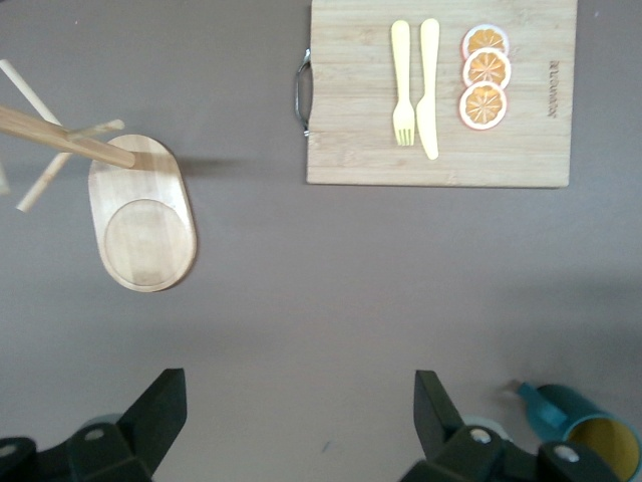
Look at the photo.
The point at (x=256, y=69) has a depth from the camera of 53 centimeters.
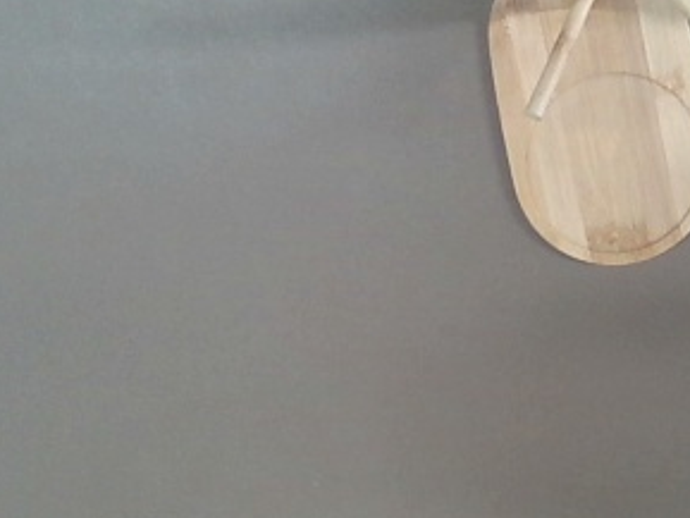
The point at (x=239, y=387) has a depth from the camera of 67 centimeters.
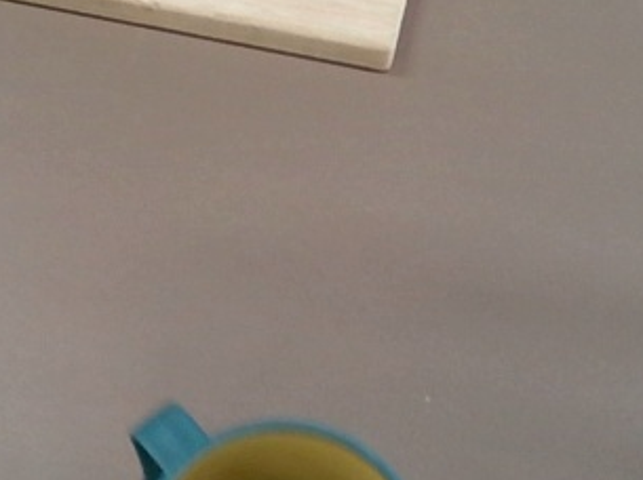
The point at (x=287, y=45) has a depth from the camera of 46 centimeters.
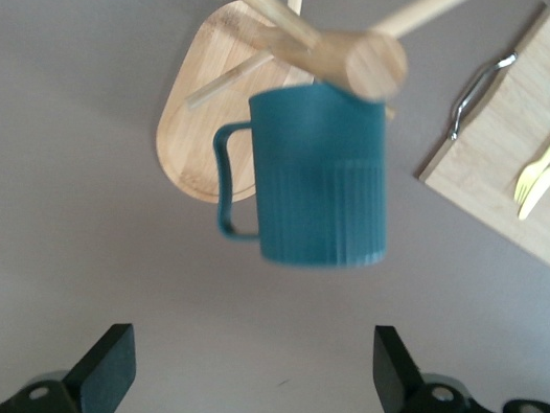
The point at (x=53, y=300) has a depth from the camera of 49 centimeters.
